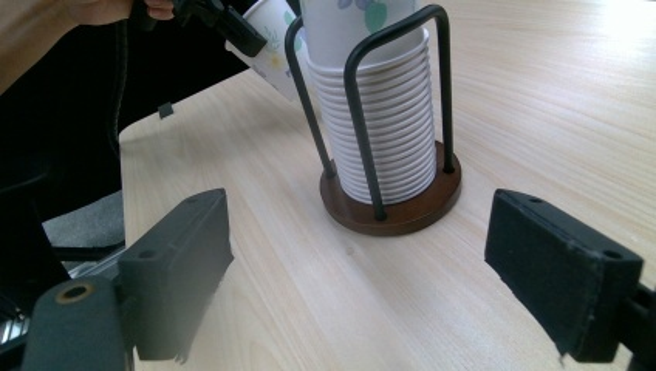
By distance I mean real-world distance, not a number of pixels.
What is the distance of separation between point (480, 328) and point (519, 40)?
0.348 m

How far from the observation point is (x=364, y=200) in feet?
0.771

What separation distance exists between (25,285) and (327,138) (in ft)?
1.391

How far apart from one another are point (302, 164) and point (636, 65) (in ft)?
1.016

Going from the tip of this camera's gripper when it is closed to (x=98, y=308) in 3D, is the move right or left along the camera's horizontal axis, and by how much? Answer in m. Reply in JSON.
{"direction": "left", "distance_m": 0.048}

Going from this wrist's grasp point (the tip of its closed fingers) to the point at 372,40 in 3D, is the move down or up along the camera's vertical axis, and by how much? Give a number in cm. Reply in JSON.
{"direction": "up", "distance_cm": 7.1}

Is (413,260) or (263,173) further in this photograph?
(263,173)

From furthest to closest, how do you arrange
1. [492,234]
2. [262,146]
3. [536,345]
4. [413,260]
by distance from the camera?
1. [262,146]
2. [413,260]
3. [536,345]
4. [492,234]

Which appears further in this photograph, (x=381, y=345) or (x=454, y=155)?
(x=454, y=155)

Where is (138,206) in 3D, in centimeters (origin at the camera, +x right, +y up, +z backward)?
(-18.7, -2.1, -33.2)

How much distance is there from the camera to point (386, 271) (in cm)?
20.9

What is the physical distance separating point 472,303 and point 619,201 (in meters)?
0.116

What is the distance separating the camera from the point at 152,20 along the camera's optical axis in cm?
32.7

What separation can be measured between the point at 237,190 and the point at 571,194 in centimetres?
25.7

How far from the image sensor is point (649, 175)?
0.213 metres

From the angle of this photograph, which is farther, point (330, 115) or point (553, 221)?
point (330, 115)

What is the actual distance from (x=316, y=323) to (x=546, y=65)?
0.330m

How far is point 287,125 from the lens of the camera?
0.373 meters

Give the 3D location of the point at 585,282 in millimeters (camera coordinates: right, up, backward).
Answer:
(50, -19, -64)

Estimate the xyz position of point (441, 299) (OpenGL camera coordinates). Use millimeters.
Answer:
(64, -64, -187)

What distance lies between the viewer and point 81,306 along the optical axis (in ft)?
0.187

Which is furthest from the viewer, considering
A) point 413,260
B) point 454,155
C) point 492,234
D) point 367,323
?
point 454,155

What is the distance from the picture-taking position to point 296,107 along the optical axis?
39.8 centimetres

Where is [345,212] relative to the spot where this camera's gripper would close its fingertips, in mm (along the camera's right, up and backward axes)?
(4, -13, -125)

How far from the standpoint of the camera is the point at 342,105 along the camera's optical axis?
0.191 m

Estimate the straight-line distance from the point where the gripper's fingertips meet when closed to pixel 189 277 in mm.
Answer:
57

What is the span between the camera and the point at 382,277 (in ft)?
0.676
